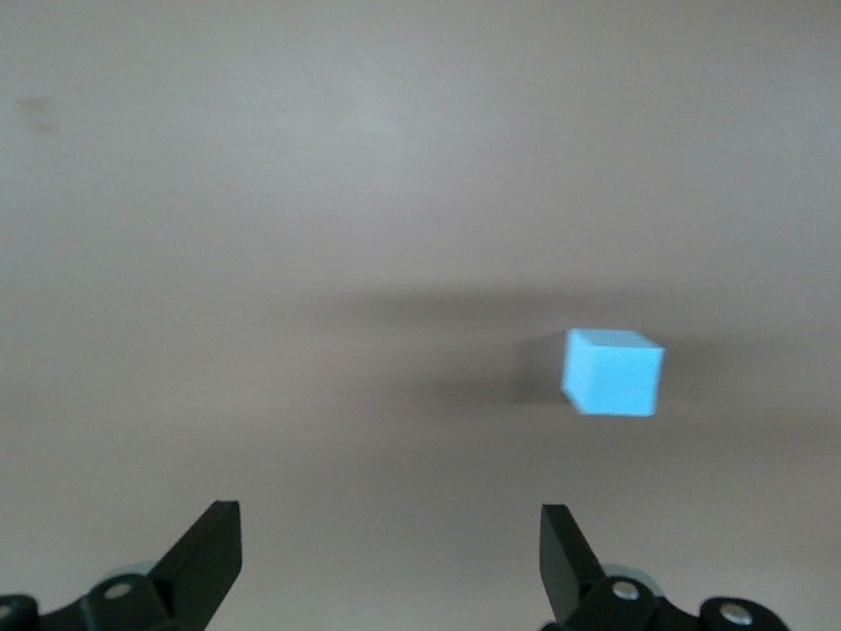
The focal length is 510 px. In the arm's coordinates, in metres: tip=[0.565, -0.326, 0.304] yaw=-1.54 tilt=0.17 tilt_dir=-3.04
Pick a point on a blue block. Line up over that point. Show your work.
Blue block: at (611, 367)
Where the gripper would land: (408, 301)
Error right in the picture ≈ 0.167 m
Error up in the picture ≈ -0.044 m
Picture right, in the arm's axes = (cos(yaw), sin(yaw)) = (cos(-1.54), sin(-1.54)) = (0.031, -1.000)
Picture up, in the arm's axes = (-sin(yaw), cos(yaw)) = (1.000, 0.031)
Move = error right × picture right + error up × picture up = 0.167 × (0.031, -1.000) + (-0.044) × (1.000, 0.031) = (-0.039, -0.168) m
New position = tip + move = (0.565, -0.326) + (-0.039, -0.168) = (0.526, -0.494) m
Length of the move = √((-0.039)² + (-0.168)²) = 0.172 m
Lined up already (within 0.02 m)? 0.172 ≥ 0.02, so no
